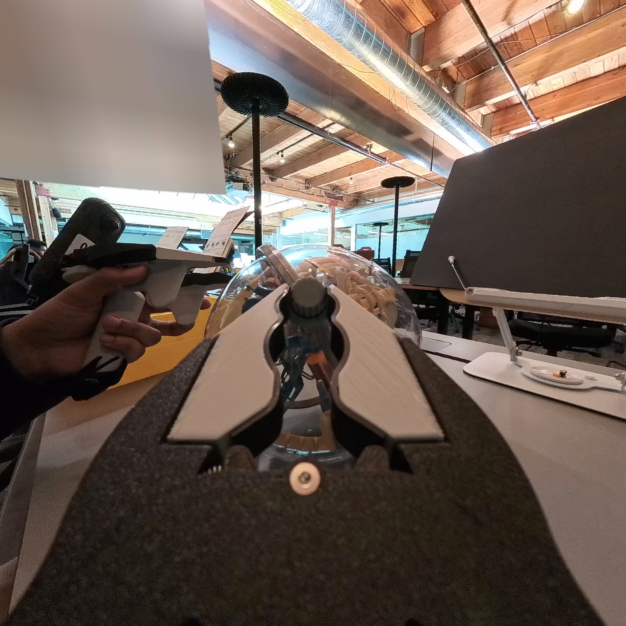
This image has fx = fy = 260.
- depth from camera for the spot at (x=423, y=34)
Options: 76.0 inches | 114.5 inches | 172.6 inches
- 114.5 inches
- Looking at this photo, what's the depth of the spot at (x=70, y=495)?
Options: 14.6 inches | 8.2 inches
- 8.2 inches
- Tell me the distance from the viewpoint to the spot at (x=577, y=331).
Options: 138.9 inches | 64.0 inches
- 64.0 inches
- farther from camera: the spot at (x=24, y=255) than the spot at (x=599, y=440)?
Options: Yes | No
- Yes
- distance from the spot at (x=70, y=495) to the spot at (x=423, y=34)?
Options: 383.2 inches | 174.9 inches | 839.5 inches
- 174.9 inches
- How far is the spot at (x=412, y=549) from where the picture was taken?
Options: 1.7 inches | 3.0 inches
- 1.7 inches
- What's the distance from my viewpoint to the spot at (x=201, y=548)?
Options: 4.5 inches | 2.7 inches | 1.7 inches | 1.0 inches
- 1.7 inches
